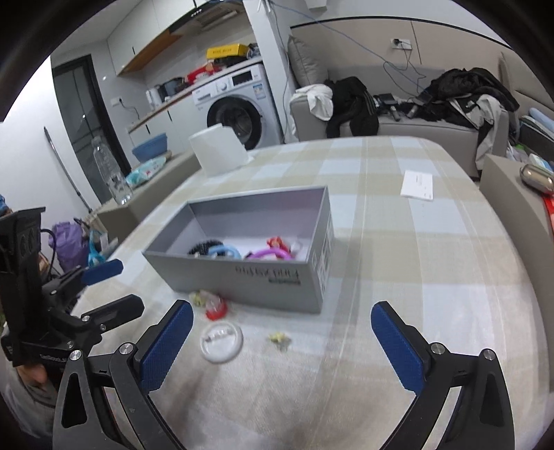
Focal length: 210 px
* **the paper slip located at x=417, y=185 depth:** 27 cm
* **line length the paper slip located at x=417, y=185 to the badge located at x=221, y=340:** 33 cm
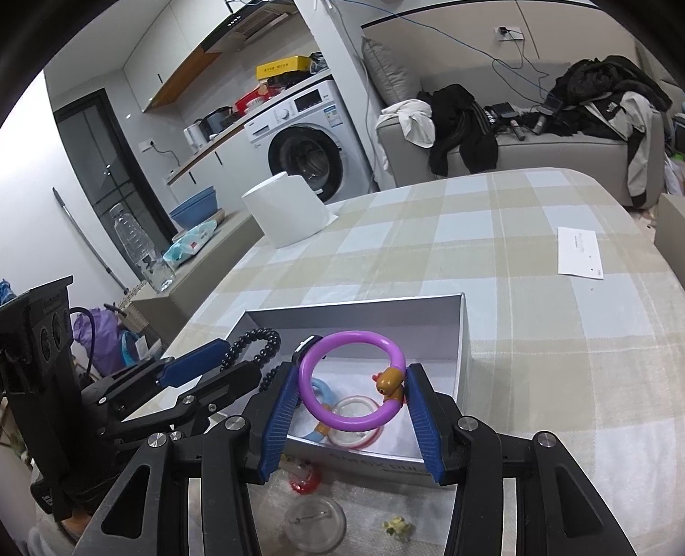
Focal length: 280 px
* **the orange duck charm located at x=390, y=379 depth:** 11 cm
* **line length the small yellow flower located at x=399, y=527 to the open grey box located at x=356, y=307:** 14 cm
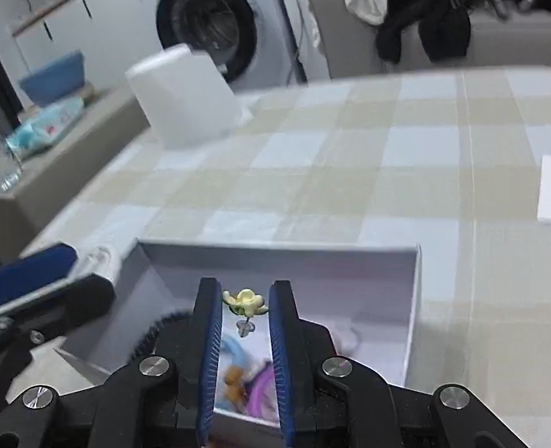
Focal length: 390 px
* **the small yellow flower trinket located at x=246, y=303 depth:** 13 cm
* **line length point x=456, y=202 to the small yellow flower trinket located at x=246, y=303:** 22 cm
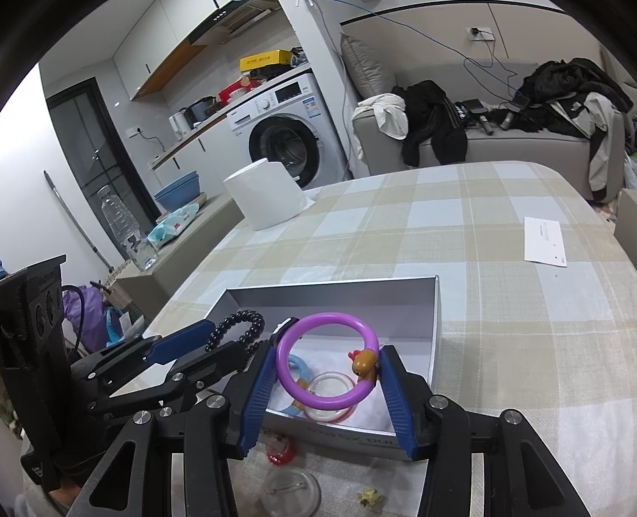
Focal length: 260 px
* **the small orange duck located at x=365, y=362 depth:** 10 cm
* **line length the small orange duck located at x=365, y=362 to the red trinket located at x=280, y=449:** 10 cm
